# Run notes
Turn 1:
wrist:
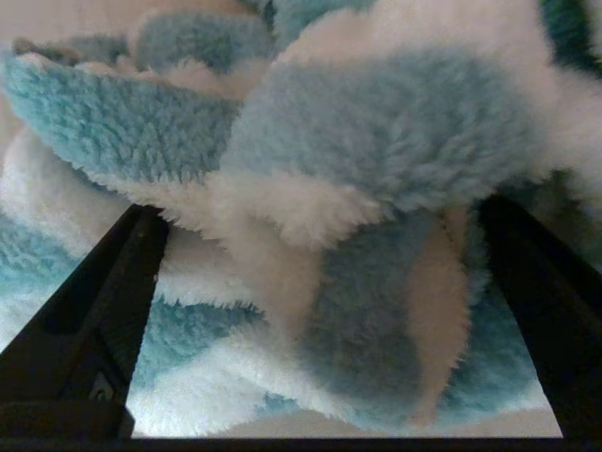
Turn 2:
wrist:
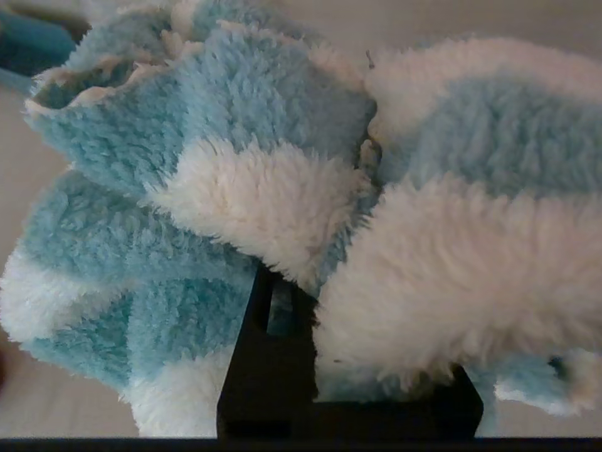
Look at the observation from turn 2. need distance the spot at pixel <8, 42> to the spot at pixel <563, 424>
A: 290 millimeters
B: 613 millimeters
B

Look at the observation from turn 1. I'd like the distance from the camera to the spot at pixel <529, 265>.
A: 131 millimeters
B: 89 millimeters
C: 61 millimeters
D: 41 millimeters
B

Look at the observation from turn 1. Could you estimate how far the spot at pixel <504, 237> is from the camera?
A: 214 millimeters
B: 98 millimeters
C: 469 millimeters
B

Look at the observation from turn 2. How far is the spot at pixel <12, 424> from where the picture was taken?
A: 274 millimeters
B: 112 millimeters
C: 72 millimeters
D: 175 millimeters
A

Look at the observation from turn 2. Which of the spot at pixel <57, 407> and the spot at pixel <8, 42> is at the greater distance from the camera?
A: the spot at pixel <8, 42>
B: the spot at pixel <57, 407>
A

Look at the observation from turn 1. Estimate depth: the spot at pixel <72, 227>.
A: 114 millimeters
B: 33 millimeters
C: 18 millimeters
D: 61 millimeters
A

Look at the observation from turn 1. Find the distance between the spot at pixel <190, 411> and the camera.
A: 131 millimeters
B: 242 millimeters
A

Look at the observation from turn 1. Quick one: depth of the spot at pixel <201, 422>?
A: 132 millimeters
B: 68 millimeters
A

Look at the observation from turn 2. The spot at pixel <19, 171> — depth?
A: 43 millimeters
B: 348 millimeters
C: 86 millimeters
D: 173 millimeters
B

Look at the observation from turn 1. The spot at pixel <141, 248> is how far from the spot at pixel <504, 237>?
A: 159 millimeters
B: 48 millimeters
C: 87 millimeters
C

